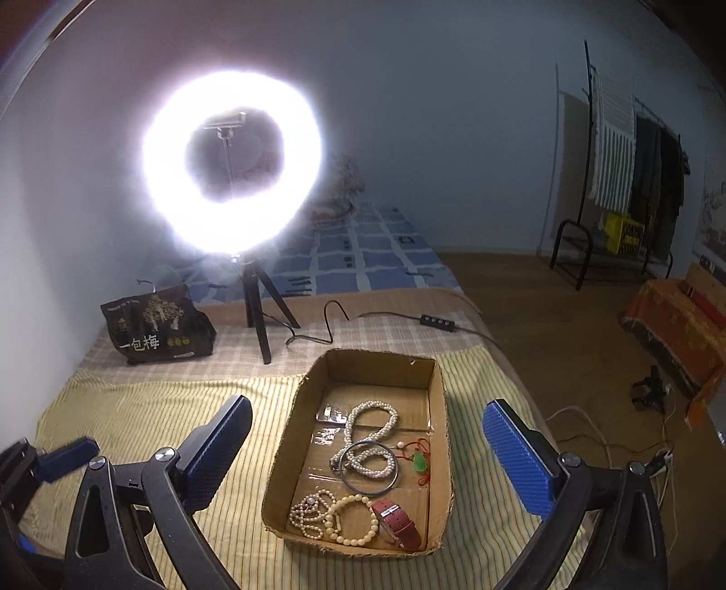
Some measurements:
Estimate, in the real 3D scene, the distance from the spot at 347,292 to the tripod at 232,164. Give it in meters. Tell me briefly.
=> About 0.431 m, straight-line.
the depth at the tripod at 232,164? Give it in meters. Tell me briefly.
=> Looks like 0.336 m.
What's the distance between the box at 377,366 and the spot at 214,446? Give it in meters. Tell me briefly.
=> Roughly 0.330 m in a straight line.
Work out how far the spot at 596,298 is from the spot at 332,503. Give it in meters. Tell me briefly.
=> Estimated: 1.828 m.
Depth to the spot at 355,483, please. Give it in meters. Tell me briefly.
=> Estimated at 0.285 m.
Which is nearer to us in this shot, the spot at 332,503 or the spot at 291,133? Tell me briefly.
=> The spot at 332,503, I think.
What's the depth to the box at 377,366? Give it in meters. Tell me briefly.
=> 0.400 m.
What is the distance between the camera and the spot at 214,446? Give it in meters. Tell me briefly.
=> Maybe 0.078 m.
